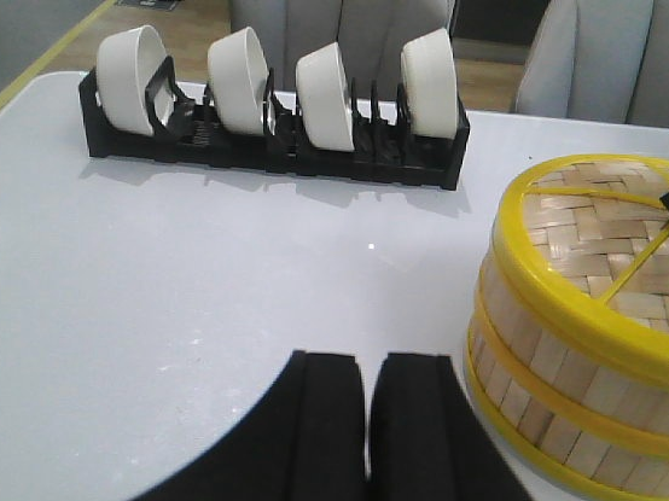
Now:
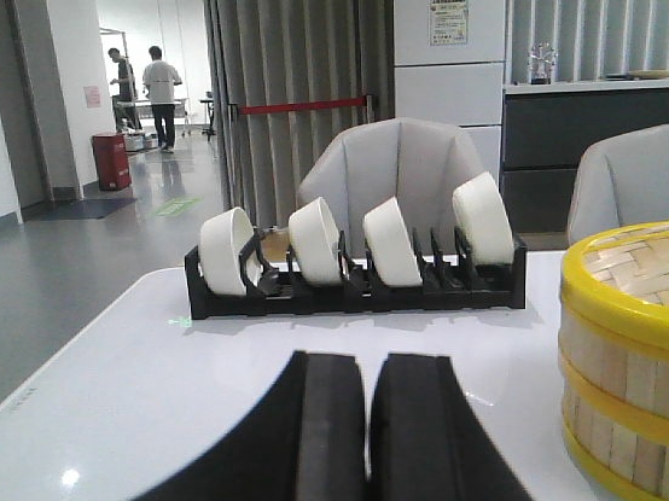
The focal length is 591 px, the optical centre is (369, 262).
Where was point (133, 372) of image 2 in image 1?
[18, 225]
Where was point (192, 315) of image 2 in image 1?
[89, 151]
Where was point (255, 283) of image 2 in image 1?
[164, 121]
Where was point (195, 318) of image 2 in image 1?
[92, 154]
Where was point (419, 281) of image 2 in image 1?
[350, 147]
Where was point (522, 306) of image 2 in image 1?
[453, 187]
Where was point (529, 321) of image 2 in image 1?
[457, 208]
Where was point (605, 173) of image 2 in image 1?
[571, 23]
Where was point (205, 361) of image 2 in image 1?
[104, 219]
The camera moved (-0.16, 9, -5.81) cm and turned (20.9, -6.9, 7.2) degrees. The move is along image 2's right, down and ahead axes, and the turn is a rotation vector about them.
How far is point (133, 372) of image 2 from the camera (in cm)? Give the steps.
Match in image 1: (18, 225)
Lens distortion: small
With the camera's turn undone = (18, 225) rotated by (-20.9, 6.9, -7.2) degrees = (104, 482)
Disparity in y = 482 - 372 = 110 px
Pixels from centre = 482 - 262 = 220 px
Depth = (focal length * move down - pixels from centre * move ahead) / disparity = (591 * 9 - 220 * (-5.81)) / 110 = (5319 - (-1278.2)) / 110 = 6597.2 / 110 = 60.0 cm
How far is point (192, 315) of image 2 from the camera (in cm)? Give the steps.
Match in image 1: (89, 151)
Lens distortion: small
With the camera's turn undone = (89, 151) rotated by (-20.9, 6.9, -7.2) degrees = (173, 399)
Disparity in y = 399 - 315 = 84 px
Pixels from centre = 399 - 262 = 137 px
Depth = (focal length * move down - pixels from centre * move ahead) / disparity = (591 * 9 - 137 * (-5.81)) / 84 = (5319 - (-795.97)) / 84 = 6114.97 / 84 = 72.8 cm
